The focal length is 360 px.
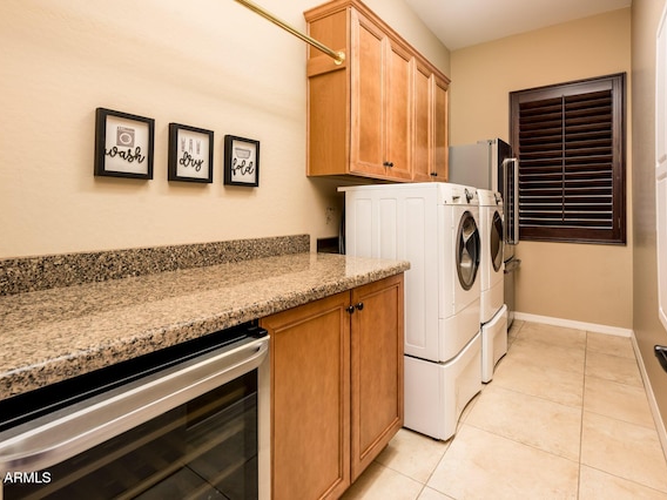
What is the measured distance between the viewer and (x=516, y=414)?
208 centimetres

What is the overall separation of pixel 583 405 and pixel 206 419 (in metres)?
2.32

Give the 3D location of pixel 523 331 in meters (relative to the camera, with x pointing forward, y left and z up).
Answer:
(3.52, -1.90, -0.82)

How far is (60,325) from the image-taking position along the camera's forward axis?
0.78 m

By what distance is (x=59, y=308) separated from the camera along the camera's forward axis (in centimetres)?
93

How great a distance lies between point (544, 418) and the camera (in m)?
2.04

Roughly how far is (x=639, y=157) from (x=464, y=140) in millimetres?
1721

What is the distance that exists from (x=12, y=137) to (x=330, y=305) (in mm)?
1127

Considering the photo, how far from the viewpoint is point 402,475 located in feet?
5.36

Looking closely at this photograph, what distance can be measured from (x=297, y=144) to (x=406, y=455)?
1.79 meters

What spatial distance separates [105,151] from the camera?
130cm

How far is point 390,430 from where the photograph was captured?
167 cm

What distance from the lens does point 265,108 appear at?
1925 mm

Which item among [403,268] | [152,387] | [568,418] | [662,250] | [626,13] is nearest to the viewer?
[152,387]

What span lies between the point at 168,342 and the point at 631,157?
13.3ft

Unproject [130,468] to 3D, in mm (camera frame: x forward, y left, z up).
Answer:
(749, 418, -453)

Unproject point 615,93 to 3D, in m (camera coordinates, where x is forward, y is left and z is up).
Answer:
(3.26, -2.64, 1.46)

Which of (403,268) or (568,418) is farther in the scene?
(568,418)

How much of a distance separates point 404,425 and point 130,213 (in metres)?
1.74

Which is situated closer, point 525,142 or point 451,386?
point 451,386

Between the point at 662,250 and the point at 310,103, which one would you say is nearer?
the point at 662,250

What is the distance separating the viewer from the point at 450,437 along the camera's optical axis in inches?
73.8

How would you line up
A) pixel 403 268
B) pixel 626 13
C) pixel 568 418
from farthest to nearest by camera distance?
pixel 626 13
pixel 568 418
pixel 403 268
